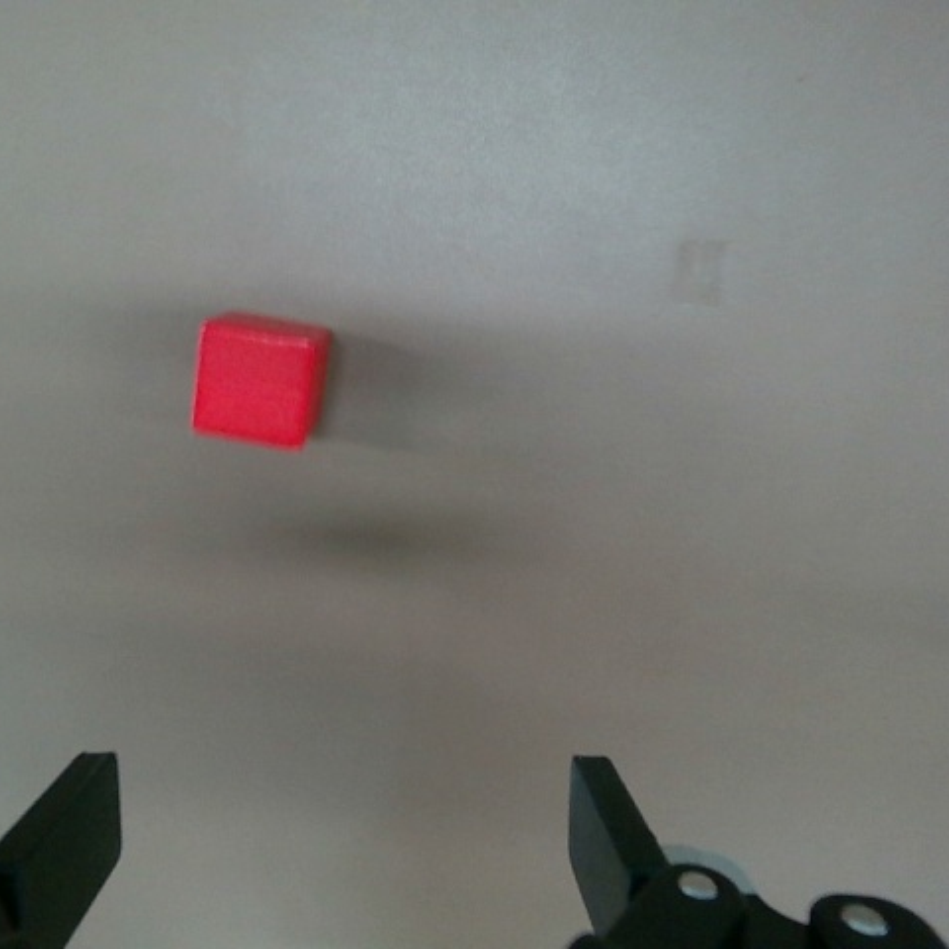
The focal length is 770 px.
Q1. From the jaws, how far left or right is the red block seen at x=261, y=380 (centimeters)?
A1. 4.7cm to the left

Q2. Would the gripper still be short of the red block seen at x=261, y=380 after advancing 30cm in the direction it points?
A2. no

